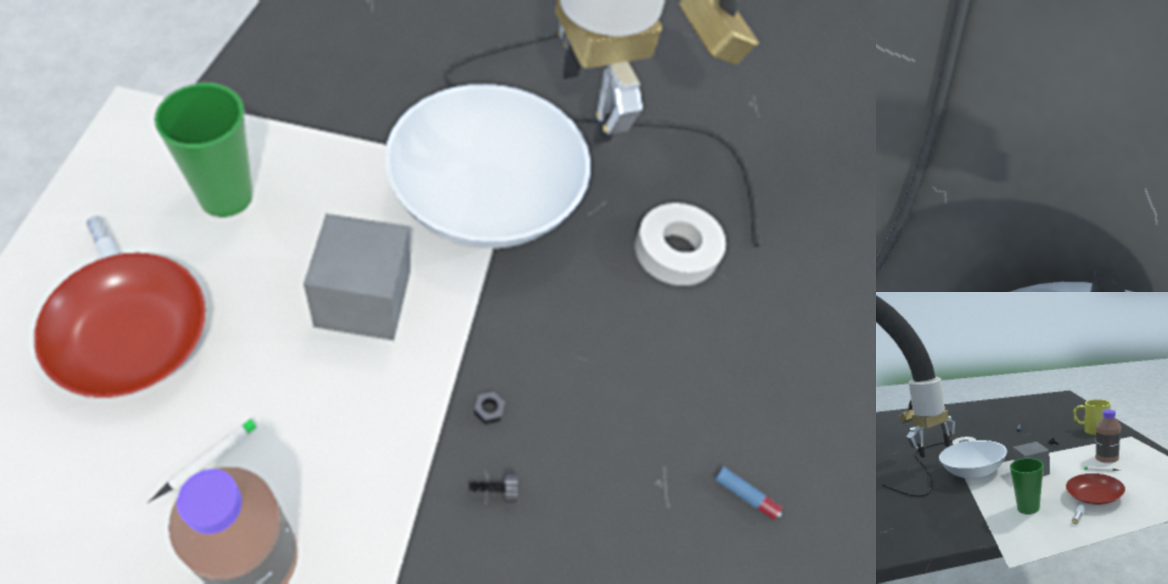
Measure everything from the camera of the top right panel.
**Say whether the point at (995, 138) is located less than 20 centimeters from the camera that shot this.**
Yes.

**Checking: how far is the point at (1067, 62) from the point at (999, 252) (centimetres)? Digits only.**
9.4

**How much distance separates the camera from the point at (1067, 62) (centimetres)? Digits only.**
11.0

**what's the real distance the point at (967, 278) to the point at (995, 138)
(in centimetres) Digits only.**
8.3

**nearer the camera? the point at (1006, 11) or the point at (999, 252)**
point at (1006, 11)

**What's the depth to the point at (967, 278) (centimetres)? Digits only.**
16.1

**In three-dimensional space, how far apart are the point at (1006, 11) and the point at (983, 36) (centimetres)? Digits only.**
1.1

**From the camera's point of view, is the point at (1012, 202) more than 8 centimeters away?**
Yes.

